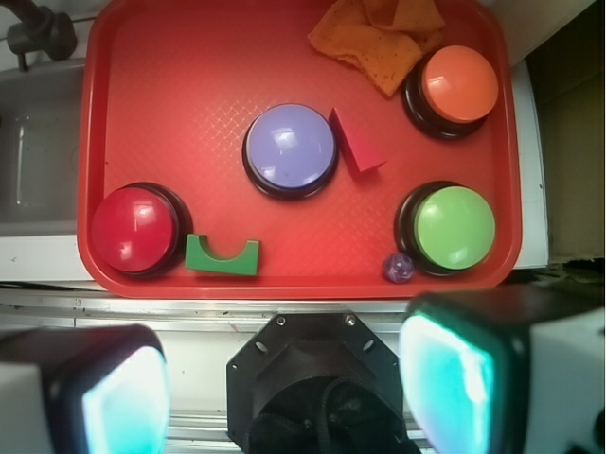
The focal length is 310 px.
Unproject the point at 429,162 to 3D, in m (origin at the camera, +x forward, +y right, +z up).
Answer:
(0.291, 0.133, 0.065)

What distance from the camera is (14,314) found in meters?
0.275

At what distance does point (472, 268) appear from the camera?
282 millimetres

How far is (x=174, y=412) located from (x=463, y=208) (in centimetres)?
30.8

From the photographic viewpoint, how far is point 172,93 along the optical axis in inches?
11.31

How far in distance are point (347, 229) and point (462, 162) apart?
13.0 cm

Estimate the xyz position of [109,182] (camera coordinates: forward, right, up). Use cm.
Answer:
(28.2, -16.5, 4.6)

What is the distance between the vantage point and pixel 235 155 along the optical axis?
28.6cm

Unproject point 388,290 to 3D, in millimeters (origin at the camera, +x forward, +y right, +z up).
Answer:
(270, 88, -52)

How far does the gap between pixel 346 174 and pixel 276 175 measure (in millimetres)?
72

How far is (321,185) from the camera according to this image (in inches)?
10.83

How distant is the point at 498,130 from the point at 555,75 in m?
0.082

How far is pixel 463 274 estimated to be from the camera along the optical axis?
28.1 centimetres

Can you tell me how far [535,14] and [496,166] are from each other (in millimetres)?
138

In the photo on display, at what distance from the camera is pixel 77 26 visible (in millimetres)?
290

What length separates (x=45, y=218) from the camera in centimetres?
28.2

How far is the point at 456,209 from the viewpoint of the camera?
0.827 ft

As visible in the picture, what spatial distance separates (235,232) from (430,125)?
0.671ft
